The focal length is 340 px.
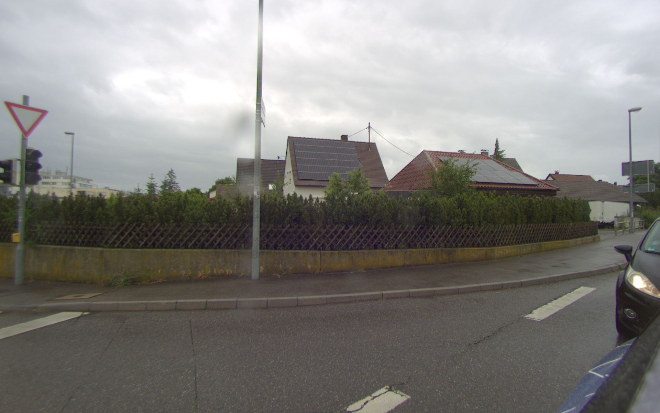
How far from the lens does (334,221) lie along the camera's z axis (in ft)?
27.4

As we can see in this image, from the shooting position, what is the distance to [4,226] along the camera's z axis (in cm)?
901

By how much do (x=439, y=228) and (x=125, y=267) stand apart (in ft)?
24.9

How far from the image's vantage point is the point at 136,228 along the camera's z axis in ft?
25.8

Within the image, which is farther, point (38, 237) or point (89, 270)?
point (38, 237)

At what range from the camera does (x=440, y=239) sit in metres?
8.86

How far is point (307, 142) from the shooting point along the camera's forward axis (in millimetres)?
33576

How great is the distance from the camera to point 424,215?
8.67 meters

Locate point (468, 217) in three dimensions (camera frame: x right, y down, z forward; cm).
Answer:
(396, 39, 946)

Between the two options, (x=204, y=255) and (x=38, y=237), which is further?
(x=38, y=237)

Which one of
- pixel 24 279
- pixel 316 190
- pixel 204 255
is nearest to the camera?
pixel 204 255

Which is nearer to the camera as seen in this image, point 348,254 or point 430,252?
point 348,254

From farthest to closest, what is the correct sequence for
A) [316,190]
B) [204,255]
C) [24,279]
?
[316,190] → [24,279] → [204,255]

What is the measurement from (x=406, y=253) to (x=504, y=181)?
1354 cm

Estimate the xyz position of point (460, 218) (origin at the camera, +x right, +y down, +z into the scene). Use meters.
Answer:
(3.59, 0.41, 9.10)

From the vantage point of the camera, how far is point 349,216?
8231 millimetres

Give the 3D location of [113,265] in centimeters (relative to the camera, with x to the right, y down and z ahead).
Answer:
(-483, 138, 776)

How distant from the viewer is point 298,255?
7748mm

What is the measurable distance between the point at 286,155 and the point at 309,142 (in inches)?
116

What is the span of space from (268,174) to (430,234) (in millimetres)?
44653

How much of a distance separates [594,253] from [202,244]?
11.2 metres

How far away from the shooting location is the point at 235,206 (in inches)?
332

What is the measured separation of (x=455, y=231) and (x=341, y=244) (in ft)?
10.9
